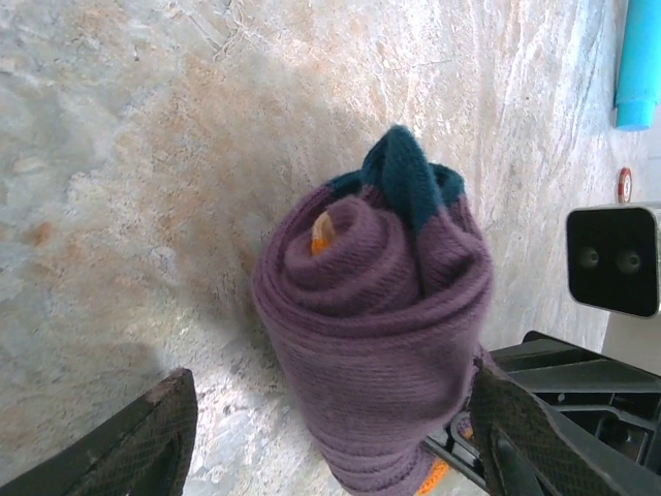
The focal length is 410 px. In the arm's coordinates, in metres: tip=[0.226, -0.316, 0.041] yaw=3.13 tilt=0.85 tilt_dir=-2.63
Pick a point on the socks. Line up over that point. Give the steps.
Socks: at (377, 341)
Going straight down, the gripper lands at: (334, 389)
Gap right in the image ~ 0.000 m
Gap up in the image ~ 0.015 m
Image right, in the arm's axes = (cos(yaw), sin(yaw)) = (cos(3.13), sin(3.13)) = (-1.000, 0.012)
Image up, in the arm's axes = (-sin(yaw), cos(yaw)) = (-0.012, -1.000)
Move = gap right * image right + gap up * image up = 0.000 * (-1.000, 0.012) + 0.015 * (-0.012, -1.000) = (0.000, -0.015) m
New position = tip + move = (0.226, -0.316) + (0.000, -0.015) = (0.226, -0.331) m
Length of the move = sqrt(0.000**2 + (-0.015)**2) = 0.015 m
Lined up before the move (within 0.02 m)? 0.015 < 0.02, so yes
